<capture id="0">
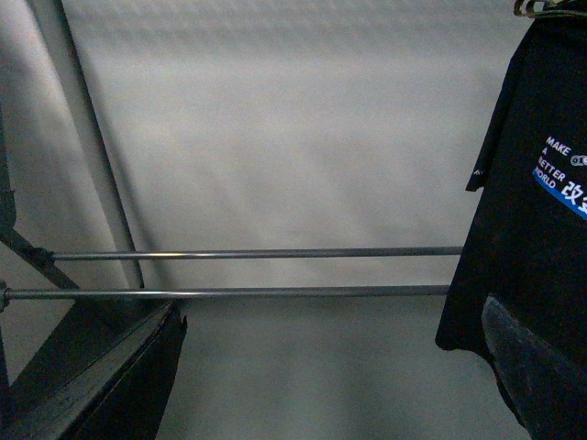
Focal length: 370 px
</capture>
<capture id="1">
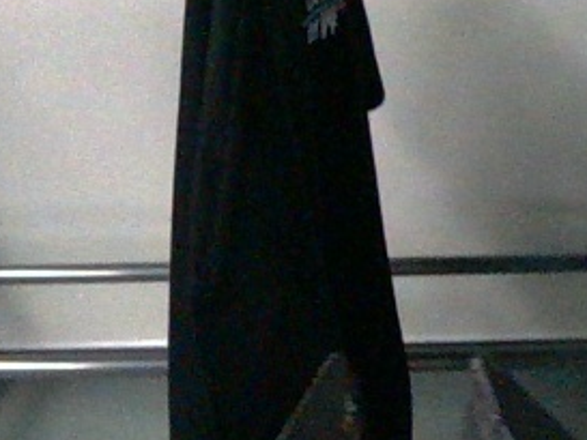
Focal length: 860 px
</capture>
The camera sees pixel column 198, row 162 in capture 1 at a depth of 31 centimeters.
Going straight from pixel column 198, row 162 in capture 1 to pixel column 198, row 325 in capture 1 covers 6 centimeters.
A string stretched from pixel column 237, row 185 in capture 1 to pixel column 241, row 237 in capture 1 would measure 2 centimeters.
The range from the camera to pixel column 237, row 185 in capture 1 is 32 centimeters.
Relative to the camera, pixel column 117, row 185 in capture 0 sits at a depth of 131 centimeters.
